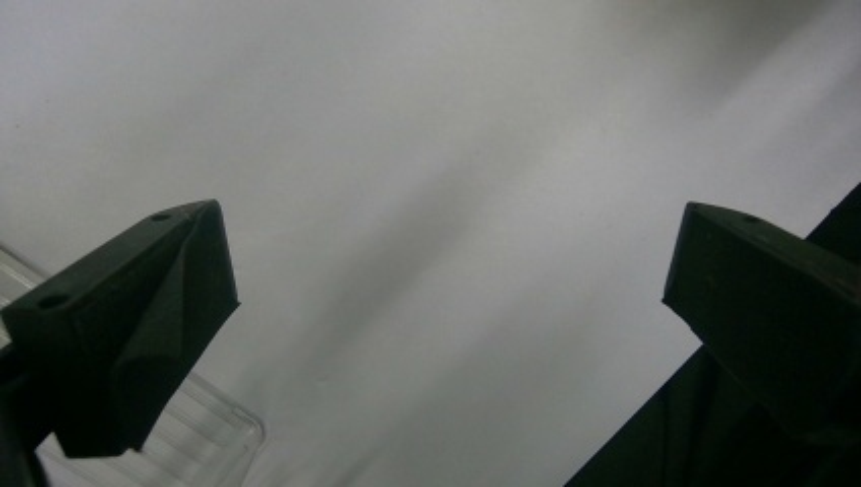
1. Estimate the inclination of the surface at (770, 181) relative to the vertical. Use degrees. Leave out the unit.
90
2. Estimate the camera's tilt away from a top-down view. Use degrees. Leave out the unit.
10
